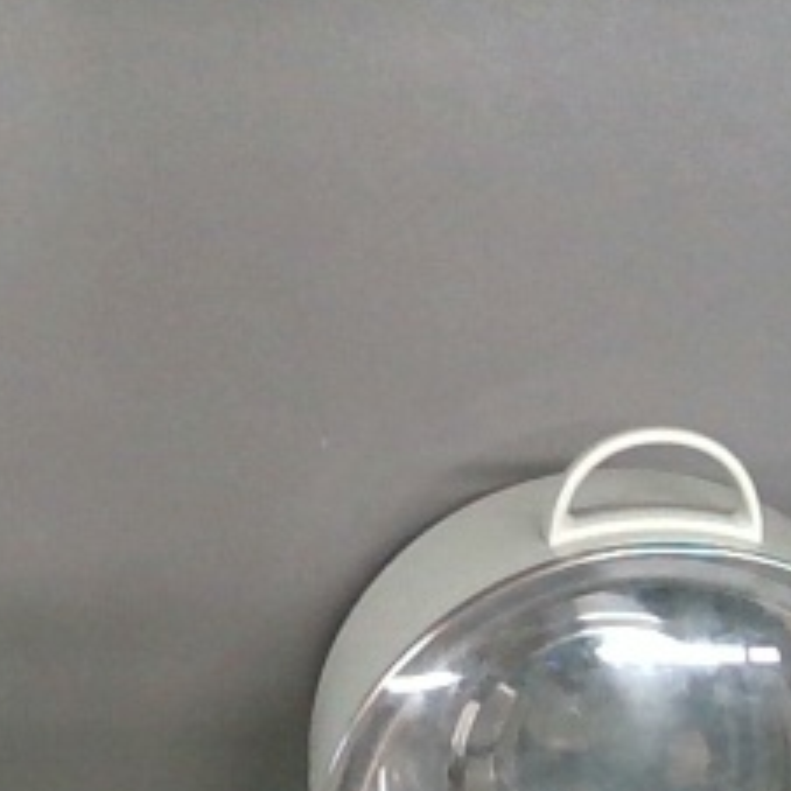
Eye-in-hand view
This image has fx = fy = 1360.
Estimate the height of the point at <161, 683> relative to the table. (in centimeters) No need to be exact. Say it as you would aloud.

zero centimetres

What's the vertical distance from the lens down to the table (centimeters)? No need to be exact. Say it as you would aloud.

fifty-seven centimetres

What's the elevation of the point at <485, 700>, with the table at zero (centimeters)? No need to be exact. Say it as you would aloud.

three centimetres

